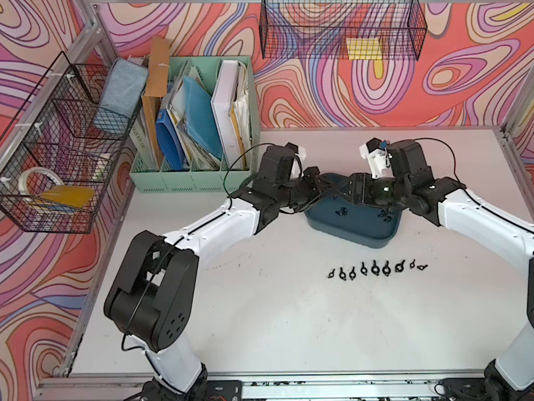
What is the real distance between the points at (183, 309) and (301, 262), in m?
0.481
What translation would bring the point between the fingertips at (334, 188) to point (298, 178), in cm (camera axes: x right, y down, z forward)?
-8.1, -2.5, -6.0
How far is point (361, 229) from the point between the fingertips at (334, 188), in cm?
15.0
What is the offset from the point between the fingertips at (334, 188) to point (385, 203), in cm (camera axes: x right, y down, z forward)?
9.8, 2.4, -11.4
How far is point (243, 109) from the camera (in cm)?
94.2
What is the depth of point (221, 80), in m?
0.973
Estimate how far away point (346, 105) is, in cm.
120.4
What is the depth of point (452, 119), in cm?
125.1
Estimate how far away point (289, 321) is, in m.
0.856
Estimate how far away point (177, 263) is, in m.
0.471
